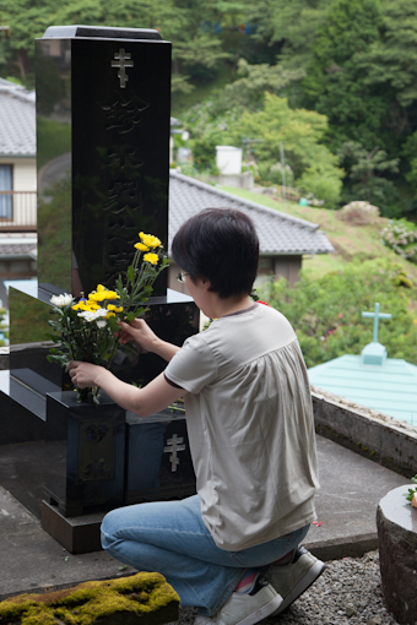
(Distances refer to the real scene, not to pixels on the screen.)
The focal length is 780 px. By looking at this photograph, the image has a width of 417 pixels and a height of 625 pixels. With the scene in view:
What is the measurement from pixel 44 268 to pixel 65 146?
1.73 ft

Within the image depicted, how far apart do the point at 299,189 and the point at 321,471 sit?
23.7 m

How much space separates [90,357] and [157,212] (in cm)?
71

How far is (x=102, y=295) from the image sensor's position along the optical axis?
244cm

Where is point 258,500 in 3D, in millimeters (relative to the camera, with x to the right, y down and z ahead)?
(134, 507, 2096)

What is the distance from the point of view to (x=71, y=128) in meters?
2.83

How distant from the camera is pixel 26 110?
15.1 m

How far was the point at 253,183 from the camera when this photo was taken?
25429mm

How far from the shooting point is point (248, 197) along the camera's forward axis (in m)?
23.5

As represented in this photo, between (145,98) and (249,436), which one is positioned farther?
(145,98)

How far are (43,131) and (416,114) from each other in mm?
29733

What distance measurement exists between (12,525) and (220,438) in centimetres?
119

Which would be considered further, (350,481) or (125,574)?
(350,481)

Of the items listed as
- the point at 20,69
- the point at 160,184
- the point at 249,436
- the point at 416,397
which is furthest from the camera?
the point at 20,69

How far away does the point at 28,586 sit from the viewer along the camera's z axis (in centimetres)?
243

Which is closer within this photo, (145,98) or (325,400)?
(145,98)

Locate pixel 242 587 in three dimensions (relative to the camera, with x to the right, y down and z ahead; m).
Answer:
(0.10, 0.78, 2.19)

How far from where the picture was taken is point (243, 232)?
7.02ft

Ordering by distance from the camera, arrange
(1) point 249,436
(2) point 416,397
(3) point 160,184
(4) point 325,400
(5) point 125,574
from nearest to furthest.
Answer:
(1) point 249,436
(5) point 125,574
(3) point 160,184
(4) point 325,400
(2) point 416,397

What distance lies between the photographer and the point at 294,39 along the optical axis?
3246 centimetres

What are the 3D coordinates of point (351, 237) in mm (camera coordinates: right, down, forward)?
(4374, -2307, 24025)

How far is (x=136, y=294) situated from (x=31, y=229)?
12378mm

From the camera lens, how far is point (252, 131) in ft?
90.8
